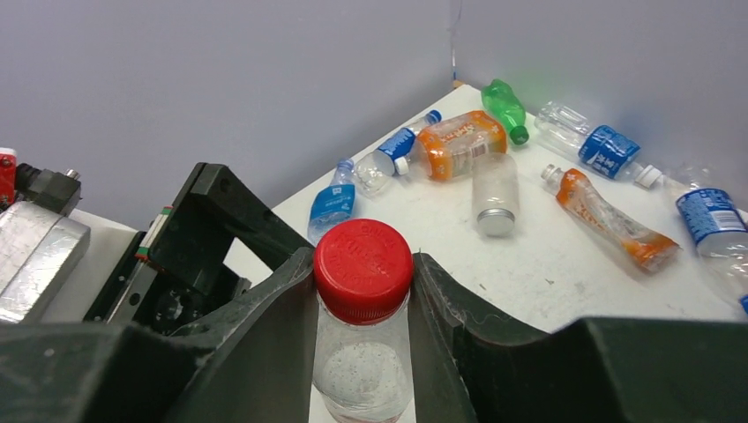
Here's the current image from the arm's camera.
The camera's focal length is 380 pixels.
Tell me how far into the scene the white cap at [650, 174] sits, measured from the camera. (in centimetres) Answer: 58.2
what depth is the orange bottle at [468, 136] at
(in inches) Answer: 26.2
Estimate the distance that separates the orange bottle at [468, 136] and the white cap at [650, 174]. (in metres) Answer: 0.283
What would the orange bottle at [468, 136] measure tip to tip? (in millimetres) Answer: 157
